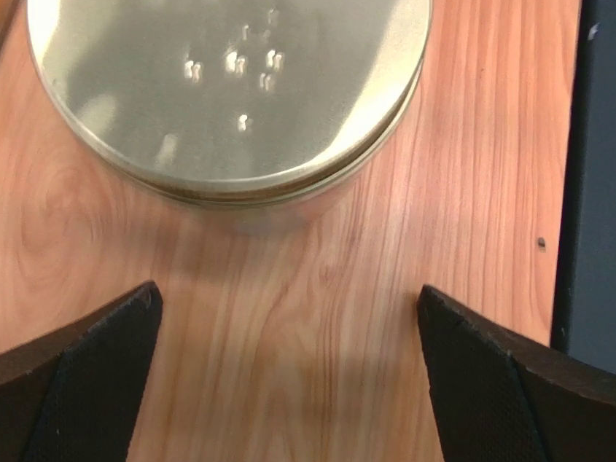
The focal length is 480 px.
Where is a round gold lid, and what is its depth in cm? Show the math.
Location: (226, 77)
Edge pixels: (44, 85), (409, 85)
Size in pixels = 409 − 44 = 365 px
True size ≈ 7.1 cm
Depth = focal length × true size / size in pixels = 480 × 7.1 / 365 = 9.3 cm
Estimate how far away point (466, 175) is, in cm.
15.8
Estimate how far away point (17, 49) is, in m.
0.165
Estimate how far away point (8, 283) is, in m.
0.156
